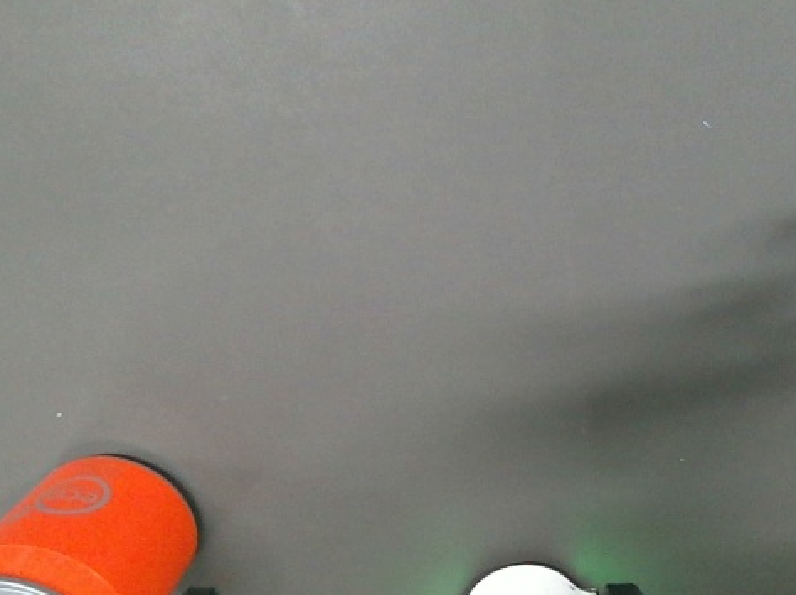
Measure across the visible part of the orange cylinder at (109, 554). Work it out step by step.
Physical size ≈ 17.4 cm
Edges: (8, 511), (177, 583)
Size in the image = sqrt((177 - 8)^2 + (583 - 511)^2) = 184 px
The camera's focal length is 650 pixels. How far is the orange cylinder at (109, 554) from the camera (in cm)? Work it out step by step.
Distance = focal length * physical size / size in the image = 650 * 17.4 / 184 = 61.5 cm
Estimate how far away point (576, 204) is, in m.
0.625
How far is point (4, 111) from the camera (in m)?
0.595
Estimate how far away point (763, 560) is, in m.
0.775
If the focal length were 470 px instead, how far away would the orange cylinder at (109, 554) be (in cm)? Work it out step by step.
Distance = focal length * physical size / size in the image = 470 * 17.4 / 184 = 44.4 cm
